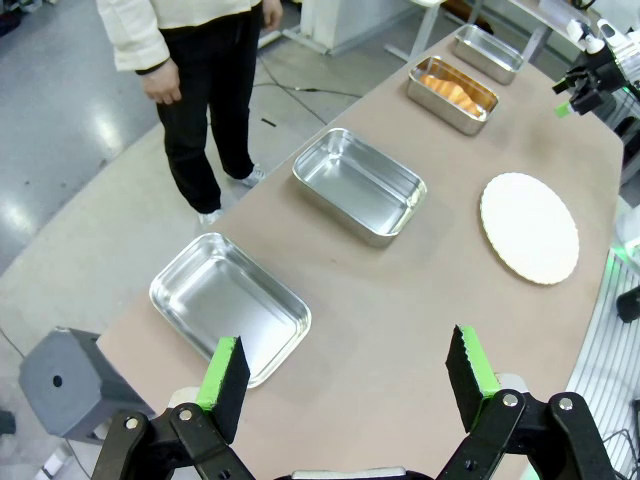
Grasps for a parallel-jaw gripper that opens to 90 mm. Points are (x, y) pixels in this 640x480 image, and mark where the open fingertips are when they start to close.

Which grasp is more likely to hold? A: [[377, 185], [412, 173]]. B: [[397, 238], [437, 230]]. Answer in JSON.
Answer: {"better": "A", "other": "finger_hits_object"}

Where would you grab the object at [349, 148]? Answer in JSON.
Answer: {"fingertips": [[397, 208], [419, 223]]}

